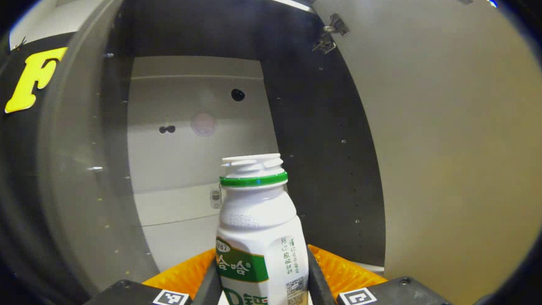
The real-world distance between pixel (x=309, y=47) and the white drink bottle at (x=259, y=250) is approximately 42 centimeters.
The camera sees the grey cabinet at (x=190, y=133) at a depth of 40 centimeters.
Looking through the camera, the white drink bottle at (x=259, y=250) is about 9 centimeters away.
Measured in 3D, the distance from the grey cabinet at (x=190, y=133) to pixel (x=170, y=152) is 6 centimeters.
Seen from the camera, pixel (x=170, y=152) lies at a depth of 38 centimeters.
The actual distance between pixel (x=336, y=245) and pixel (x=149, y=151) is close to 45 centimeters.
Of pixel (x=282, y=78) and pixel (x=246, y=34), the one farther from the camera is pixel (x=282, y=78).
